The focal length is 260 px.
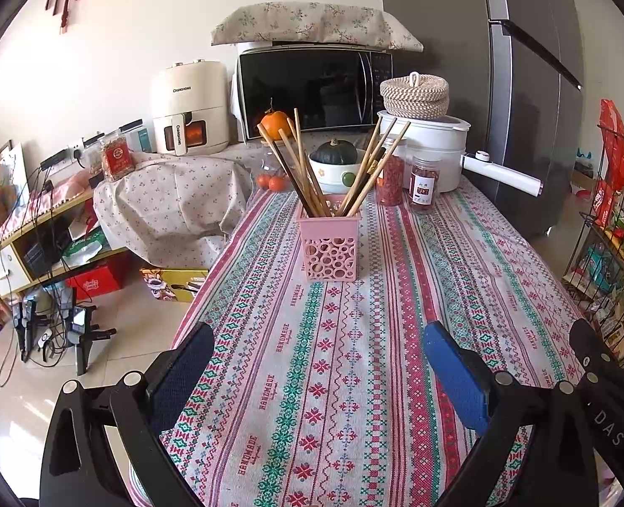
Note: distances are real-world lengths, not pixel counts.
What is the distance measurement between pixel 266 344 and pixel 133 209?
64.3cm

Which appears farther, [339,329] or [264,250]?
[264,250]

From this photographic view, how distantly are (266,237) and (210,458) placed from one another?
1.232 feet

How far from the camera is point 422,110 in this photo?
46.6 centimetres

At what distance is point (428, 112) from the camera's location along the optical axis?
1.529ft

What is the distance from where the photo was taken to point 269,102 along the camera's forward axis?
2.019ft

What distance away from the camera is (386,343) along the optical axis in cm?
27.5

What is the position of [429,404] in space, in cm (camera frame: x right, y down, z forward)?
(11.4, 14.8, 20.3)

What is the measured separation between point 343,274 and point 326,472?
25.7 cm

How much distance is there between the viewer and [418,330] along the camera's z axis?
283mm

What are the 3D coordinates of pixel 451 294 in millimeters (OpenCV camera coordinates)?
(196, 58, 324)

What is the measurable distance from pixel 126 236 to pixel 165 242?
5.28 inches

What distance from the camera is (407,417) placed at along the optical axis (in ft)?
0.644

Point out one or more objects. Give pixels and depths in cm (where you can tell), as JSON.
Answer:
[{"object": "woven round lidded basket", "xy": [414, 95], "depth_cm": 43.9}, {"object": "dark green squash", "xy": [334, 153], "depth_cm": 57.3}, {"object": "long handle", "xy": [505, 174], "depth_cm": 45.2}, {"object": "orange", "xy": [276, 124]}]

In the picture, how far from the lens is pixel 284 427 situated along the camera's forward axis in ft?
0.660

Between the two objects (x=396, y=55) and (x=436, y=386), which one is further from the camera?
(x=396, y=55)

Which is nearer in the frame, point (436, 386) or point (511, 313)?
point (436, 386)

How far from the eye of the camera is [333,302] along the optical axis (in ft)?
1.103
